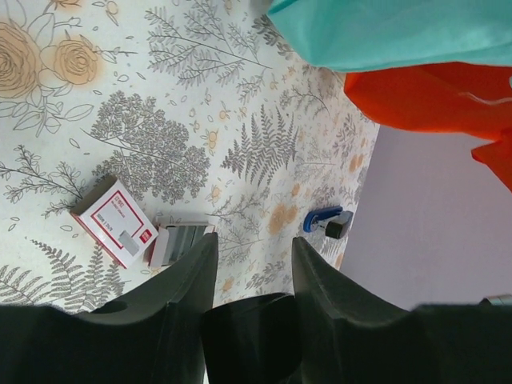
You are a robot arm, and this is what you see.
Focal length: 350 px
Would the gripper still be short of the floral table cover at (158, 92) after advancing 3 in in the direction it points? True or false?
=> True
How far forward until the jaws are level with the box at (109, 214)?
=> Approximately 0.066 m
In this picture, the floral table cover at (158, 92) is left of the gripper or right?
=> Left
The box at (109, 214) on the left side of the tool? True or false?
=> True
